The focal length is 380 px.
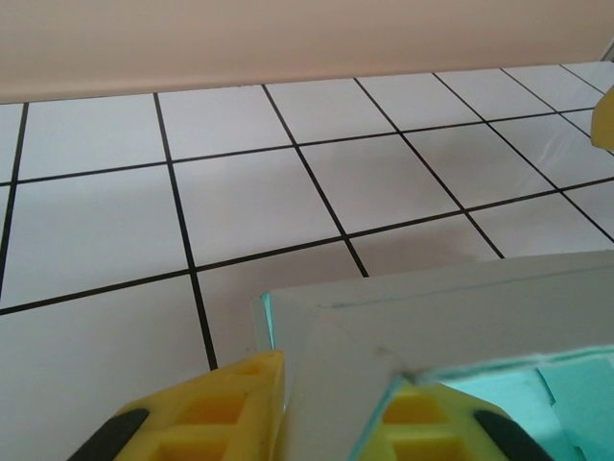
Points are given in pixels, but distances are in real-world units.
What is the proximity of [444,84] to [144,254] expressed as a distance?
0.360m

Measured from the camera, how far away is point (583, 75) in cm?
47.6

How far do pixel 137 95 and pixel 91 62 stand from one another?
5.3 cm

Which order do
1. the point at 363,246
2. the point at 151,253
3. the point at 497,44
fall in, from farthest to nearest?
the point at 497,44, the point at 363,246, the point at 151,253

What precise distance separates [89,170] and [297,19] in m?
0.241

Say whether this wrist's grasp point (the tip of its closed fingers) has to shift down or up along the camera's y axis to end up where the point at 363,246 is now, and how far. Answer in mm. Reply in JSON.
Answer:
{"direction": "up", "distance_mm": 25}

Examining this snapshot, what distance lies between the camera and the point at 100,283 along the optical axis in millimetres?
210

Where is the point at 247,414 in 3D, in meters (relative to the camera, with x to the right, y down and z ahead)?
(-0.010, 0.031, 0.064)

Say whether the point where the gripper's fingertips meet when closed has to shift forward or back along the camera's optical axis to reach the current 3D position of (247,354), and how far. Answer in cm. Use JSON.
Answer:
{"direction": "forward", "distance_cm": 10.1}

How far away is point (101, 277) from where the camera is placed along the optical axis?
0.699 ft

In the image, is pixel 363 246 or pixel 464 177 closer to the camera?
pixel 363 246

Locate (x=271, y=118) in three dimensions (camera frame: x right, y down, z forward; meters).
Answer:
(-0.030, -0.100, 0.332)

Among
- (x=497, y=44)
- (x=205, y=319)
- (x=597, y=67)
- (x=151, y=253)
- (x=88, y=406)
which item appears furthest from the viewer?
(x=597, y=67)

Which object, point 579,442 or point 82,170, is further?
point 82,170

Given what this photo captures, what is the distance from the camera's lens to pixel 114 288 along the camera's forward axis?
0.210 metres

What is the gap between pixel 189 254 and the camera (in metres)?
0.230

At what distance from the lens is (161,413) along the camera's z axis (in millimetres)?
63

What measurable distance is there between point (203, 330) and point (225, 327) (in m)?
0.011

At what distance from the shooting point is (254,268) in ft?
0.752

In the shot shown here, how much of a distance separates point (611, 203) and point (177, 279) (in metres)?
0.346

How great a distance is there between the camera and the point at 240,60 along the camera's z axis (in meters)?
0.374

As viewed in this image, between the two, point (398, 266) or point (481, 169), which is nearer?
point (398, 266)

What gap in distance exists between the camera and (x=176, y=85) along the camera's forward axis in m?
0.363

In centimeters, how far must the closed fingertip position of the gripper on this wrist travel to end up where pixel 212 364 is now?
11.1

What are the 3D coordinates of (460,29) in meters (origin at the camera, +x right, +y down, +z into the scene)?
(0.179, -0.235, 0.434)

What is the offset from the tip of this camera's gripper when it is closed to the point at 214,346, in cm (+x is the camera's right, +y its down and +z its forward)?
(-4.8, 2.4, 10.2)

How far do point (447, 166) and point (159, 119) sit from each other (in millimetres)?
243
